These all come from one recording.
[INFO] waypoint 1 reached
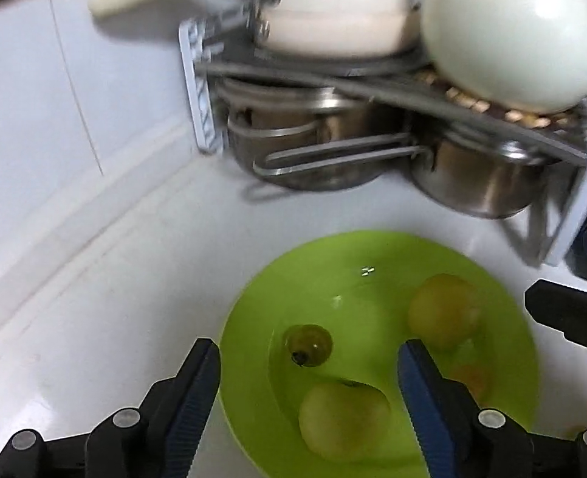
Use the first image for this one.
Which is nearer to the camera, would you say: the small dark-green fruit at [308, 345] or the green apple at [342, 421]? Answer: The green apple.
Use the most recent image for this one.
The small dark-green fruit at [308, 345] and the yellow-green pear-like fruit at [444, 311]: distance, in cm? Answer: 8.8 cm.
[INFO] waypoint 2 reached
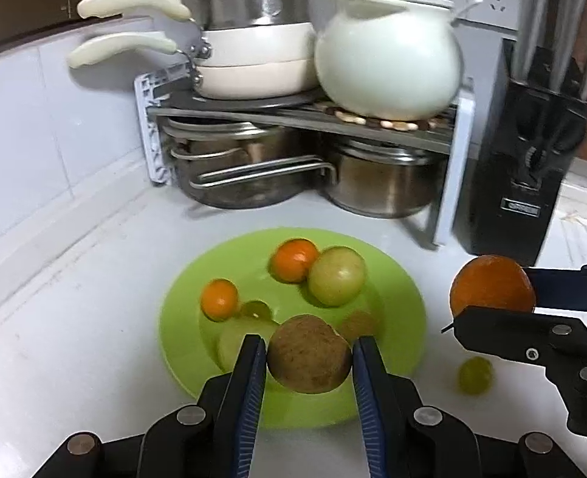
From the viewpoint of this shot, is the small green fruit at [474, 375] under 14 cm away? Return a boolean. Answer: False
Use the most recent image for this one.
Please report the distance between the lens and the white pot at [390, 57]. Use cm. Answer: 29.7 cm.
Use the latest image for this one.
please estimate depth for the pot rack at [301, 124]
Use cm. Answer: 36.8 cm.
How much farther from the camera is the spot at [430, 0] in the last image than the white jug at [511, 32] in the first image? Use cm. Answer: 8.1 cm.
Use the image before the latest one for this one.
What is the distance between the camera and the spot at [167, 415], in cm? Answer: 7.8 cm.
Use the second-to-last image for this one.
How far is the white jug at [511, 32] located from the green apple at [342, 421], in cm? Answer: 25.7 cm.
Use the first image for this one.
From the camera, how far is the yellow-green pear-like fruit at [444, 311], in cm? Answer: 22.0 cm.
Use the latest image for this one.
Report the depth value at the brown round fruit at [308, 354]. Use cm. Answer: 11.4 cm.
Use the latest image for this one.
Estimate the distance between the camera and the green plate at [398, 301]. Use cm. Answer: 31.1 cm.
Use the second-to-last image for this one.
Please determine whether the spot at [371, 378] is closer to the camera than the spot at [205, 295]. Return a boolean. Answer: True
